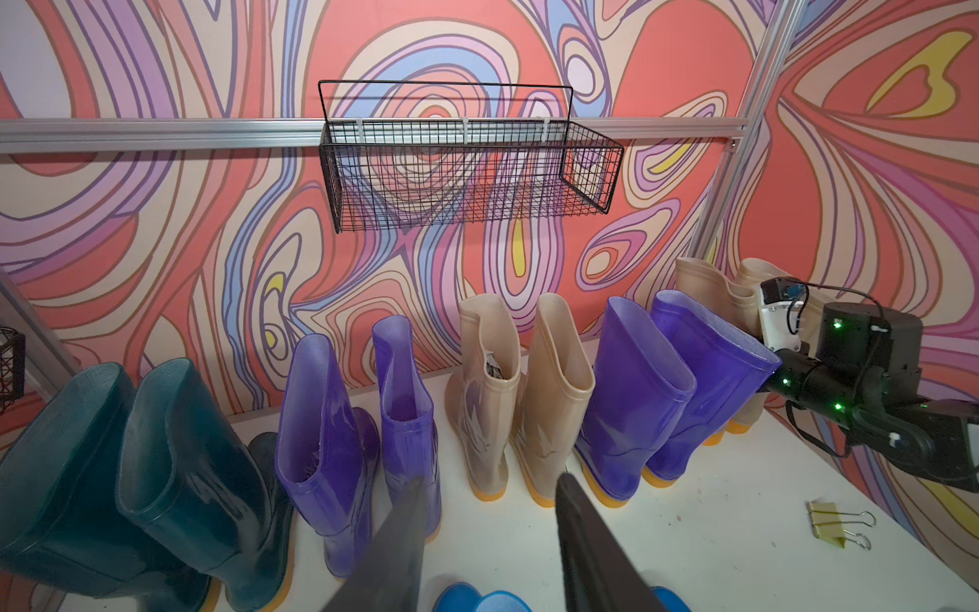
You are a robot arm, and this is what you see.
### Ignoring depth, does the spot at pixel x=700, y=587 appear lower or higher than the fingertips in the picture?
lower

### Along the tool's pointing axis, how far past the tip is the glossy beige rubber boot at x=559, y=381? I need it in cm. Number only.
23.1

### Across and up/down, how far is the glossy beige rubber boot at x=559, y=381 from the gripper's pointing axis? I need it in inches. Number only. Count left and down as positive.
(-2.9, 5.9)

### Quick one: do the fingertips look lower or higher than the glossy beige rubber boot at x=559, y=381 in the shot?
lower

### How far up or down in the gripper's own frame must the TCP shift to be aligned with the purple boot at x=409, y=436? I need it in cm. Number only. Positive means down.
15.9

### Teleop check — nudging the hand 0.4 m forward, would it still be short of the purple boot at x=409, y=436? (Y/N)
N

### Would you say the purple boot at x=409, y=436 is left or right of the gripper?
left

